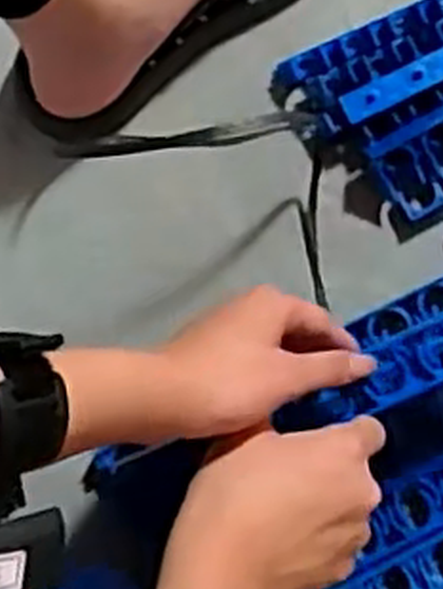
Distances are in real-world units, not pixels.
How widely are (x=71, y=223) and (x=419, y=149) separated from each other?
20.7 cm

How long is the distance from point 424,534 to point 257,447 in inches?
6.10

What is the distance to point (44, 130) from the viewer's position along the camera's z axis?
0.647 metres

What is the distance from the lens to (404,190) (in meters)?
0.632

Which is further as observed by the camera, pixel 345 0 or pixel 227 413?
pixel 345 0

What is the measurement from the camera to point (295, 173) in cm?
63.6

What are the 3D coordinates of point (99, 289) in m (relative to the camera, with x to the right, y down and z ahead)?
(-0.071, -0.003, 0.641)

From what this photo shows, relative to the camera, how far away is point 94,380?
1.402ft

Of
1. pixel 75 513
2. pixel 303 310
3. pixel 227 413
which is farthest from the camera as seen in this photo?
pixel 75 513

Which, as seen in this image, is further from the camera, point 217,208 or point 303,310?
point 217,208

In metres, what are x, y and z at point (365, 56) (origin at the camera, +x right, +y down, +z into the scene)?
(0.086, -0.141, 0.634)

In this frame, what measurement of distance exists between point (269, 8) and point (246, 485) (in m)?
0.307

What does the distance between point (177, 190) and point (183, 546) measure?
0.253 m

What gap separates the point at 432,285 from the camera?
615 mm

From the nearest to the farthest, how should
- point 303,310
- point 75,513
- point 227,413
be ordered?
point 227,413 < point 303,310 < point 75,513

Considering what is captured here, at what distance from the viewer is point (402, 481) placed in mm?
604

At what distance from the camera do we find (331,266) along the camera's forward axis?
635 mm

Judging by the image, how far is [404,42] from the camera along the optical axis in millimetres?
633

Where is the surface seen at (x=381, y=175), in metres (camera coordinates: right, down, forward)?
(0.092, -0.068, 0.624)

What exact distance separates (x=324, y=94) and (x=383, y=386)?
0.186 meters

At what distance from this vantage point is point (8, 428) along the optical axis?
383 millimetres

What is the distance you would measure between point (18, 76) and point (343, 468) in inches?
12.26
